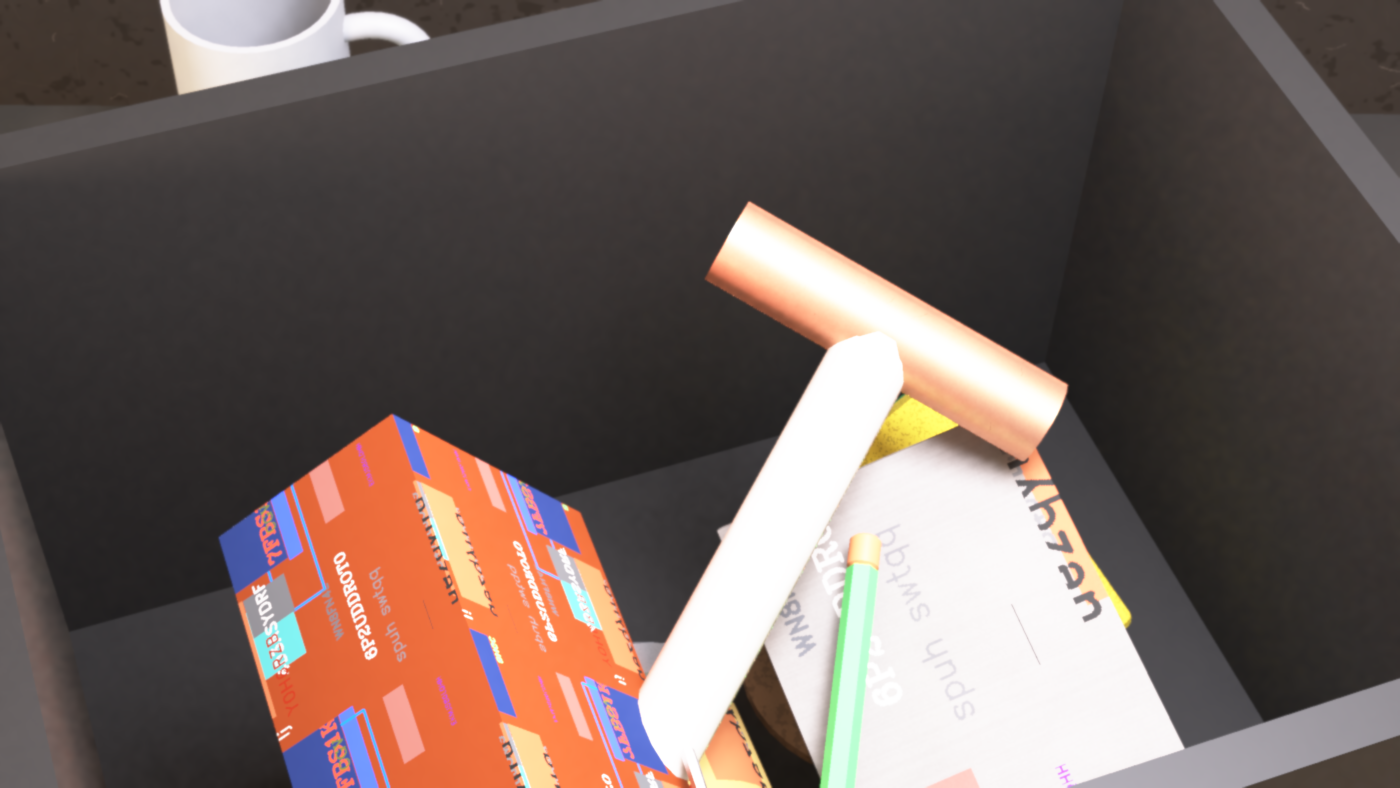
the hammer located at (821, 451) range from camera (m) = 0.672
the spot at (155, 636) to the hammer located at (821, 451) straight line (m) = 0.264
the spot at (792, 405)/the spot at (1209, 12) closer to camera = spot at (1209, 12)
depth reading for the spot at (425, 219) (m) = 0.709
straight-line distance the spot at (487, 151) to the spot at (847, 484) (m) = 0.148
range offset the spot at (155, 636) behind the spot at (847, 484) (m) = 0.119
